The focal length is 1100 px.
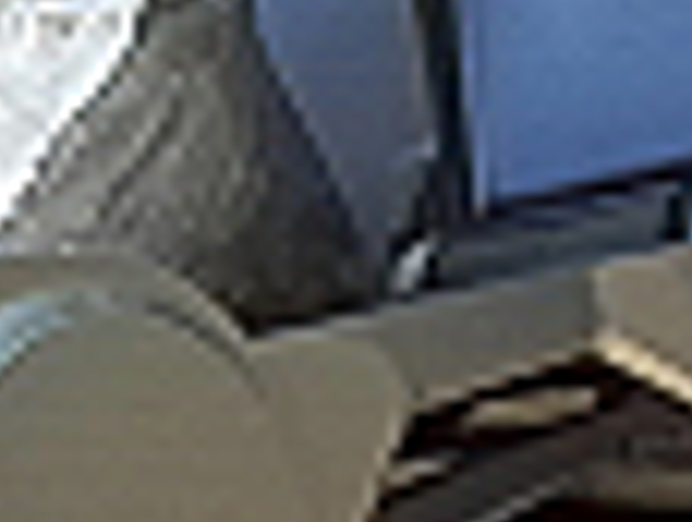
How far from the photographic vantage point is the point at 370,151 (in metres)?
0.660

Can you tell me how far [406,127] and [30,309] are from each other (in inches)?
18.53

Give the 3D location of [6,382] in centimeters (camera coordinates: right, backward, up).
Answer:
(-6.0, -18.9, -2.2)

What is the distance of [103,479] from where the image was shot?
0.683 feet

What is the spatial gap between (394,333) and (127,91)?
142 millimetres

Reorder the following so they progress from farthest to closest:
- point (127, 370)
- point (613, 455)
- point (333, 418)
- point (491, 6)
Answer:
point (491, 6)
point (613, 455)
point (333, 418)
point (127, 370)

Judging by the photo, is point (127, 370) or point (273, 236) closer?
point (127, 370)

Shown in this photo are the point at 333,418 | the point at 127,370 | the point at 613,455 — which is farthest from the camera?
the point at 613,455

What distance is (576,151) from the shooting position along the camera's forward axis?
600 millimetres

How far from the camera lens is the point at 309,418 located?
0.842 feet

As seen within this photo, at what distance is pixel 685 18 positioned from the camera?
563 millimetres

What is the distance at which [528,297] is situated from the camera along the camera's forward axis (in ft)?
1.223

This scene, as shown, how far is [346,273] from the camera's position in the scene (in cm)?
47.9

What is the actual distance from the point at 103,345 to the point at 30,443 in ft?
0.075

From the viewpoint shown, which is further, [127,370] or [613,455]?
[613,455]

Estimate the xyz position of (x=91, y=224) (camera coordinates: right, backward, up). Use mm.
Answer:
(-91, -384, 13)

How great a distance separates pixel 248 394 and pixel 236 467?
0.015 m

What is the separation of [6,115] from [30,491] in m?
0.248

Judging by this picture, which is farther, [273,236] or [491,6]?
[491,6]

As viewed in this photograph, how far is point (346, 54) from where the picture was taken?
67.6 cm

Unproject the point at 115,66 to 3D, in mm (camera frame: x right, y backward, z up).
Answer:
(-84, -391, 71)

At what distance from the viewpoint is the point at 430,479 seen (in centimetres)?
38.5

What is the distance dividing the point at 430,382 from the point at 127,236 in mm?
129
